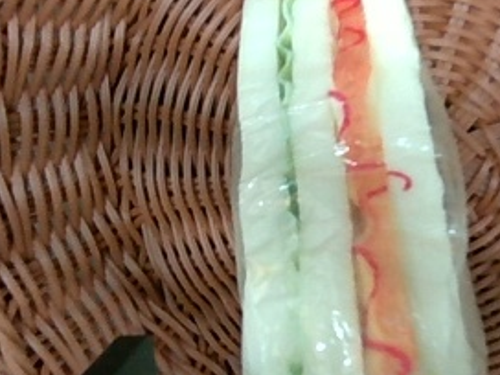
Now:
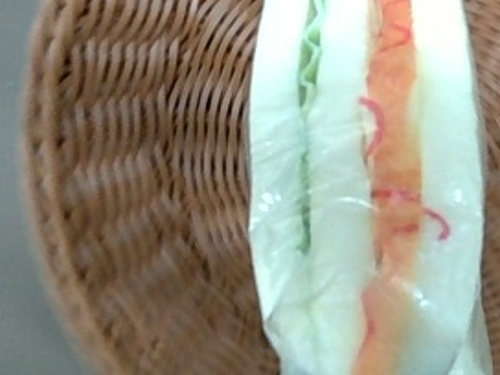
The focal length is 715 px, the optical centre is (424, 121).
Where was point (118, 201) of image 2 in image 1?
[51, 214]
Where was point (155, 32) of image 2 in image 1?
[95, 11]
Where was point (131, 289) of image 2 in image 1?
[66, 319]
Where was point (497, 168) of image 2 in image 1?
[499, 170]
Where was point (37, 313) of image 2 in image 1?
out of view
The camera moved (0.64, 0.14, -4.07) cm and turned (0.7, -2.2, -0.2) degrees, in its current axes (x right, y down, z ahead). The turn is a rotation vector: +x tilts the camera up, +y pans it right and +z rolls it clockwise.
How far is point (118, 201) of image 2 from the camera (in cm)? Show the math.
Match in image 1: (51, 214)
Lens distortion: small
Corrected for the turn = (51, 214) rotated by (-0.7, 2.2, 0.2) degrees = (84, 220)
Parallax in x = 84 - 118 = -34 px
Pixels from centre = 84 - 424 = -340 px
Depth = (focal length * move right - pixels from centre * move ahead) / parallax = (715 * 0.64 - (-340) * (-4.07)) / (-34) = (457.6 - 1383.8) / (-34) = -926.2 / (-34) = 27.2 cm
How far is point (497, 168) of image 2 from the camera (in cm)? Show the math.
Match in image 1: (499, 170)
Lens distortion: small
Corrected for the turn = (499, 170) rotated by (-0.7, 2.2, 0.2) degrees = (527, 179)
Parallax in x = 527 - 497 = 30 px
Pixels from centre = 527 - 424 = 103 px
Depth = (focal length * move right - pixels from centre * move ahead) / parallax = (715 * 0.64 - 103 * (-4.07)) / 30 = (457.6 - (-419.21)) / 30 = 876.81 / 30 = 29.2 cm
